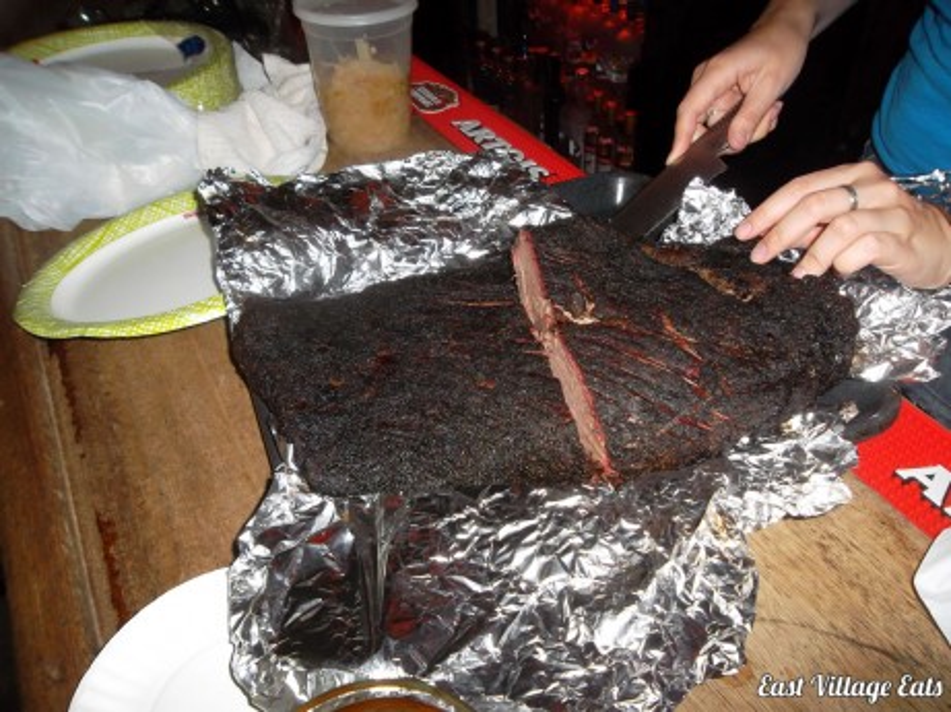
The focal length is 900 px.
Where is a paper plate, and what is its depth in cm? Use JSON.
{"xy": [149, 56], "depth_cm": 88.5}
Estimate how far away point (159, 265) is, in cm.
66.8
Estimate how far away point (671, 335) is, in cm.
50.3
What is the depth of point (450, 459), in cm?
47.7
